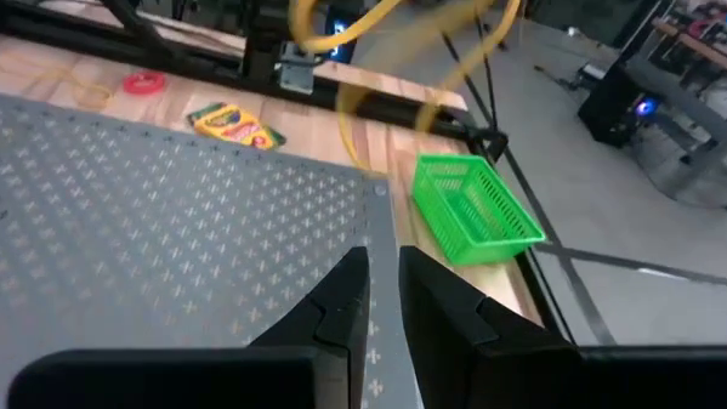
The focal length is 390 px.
Compare the depth of point (646, 239) and the green basket at (472, 206). Which is farther? -> point (646, 239)
Where along the depth axis is point (509, 123), counting from the camera? No need to be exact. Write numbers in words. -> two hundred ninety-one centimetres
Is point (396, 132) more in the foreground than point (717, 98)? Reply YES or NO. -> YES
How far is point (46, 283) from where the picture was taken? No need to be exact. Write numbers in words. -> eighteen centimetres
